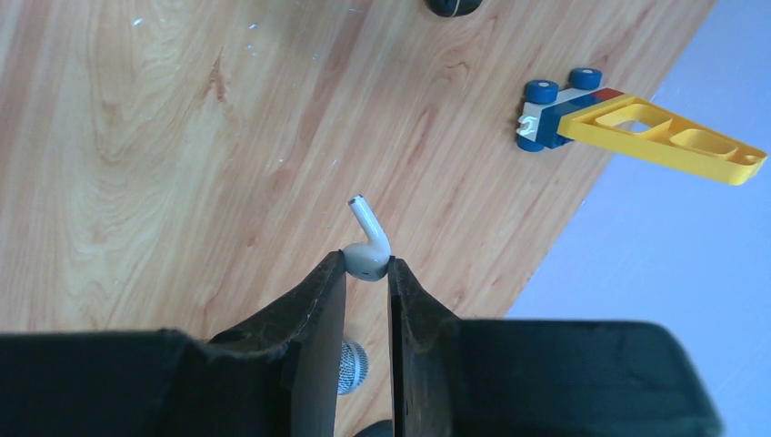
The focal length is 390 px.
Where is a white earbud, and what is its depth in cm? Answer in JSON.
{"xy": [367, 255], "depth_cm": 14.1}
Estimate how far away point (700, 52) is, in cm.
47.5
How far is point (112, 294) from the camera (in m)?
0.242
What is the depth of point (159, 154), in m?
0.216
